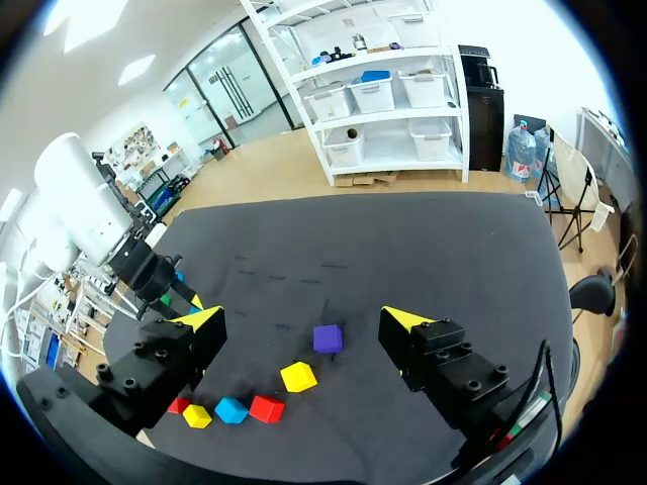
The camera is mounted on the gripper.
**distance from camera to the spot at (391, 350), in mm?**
87 millimeters

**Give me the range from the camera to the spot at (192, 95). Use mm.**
3061 millimeters

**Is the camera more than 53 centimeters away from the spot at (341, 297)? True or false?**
false

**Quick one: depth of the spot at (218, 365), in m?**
0.286 meters

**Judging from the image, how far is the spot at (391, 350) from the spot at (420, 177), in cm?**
166.4 centimeters

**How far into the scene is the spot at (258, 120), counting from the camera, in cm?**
338.4 centimeters

